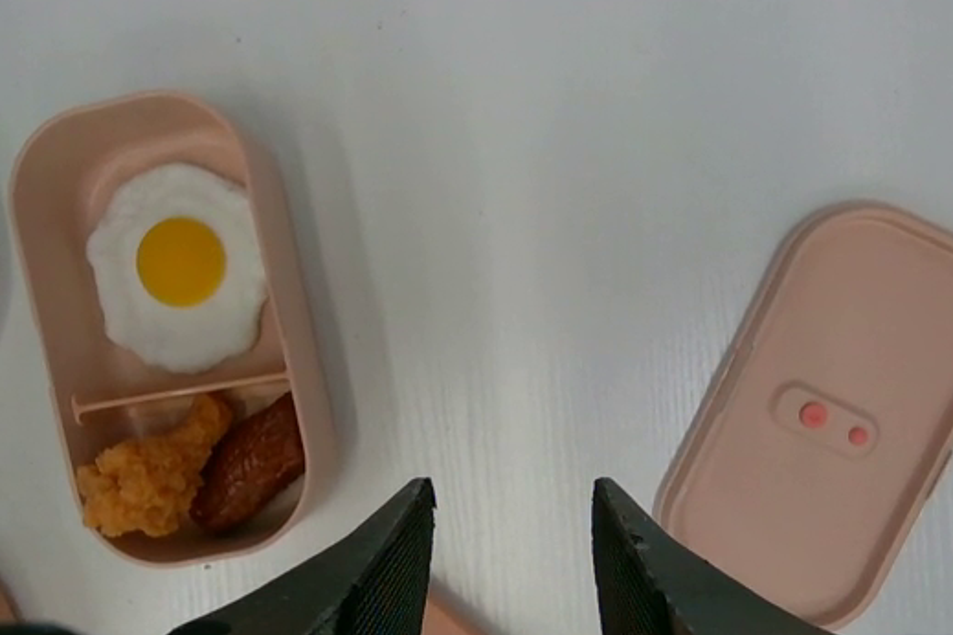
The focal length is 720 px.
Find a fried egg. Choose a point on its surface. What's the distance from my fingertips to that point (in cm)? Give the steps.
Where the fingertips would meet: at (506, 487), depth: about 14.9 cm
Fried egg: at (177, 265), depth: about 31.8 cm
Ahead = object depth - fingertip depth = 31.8 - 14.9 = 16.9 cm
Right of the fingertips: about -15.1 cm
Down from the fingertips: about -7.6 cm
Total distance = sqrt(ahead^2 + right^2 + down^2) = sqrt(16.9^2 + (-15.1)^2 + (-7.6)^2) = 23.9 cm
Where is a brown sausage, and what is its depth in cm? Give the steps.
Position in the image: (256, 461)
Opposite edges: (225, 437), (276, 495)
Size in the image = sqrt((276 - 225)^2 + (495 - 437)^2) = 77 px
Actual size: about 3.3 cm
Distance = focal length * actual size / size in the image = 720 * 3.3 / 77 = 30.9 cm
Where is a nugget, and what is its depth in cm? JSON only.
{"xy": [149, 476], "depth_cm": 27.6}
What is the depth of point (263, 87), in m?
0.32
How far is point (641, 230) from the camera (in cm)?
31.2
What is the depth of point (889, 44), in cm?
30.0
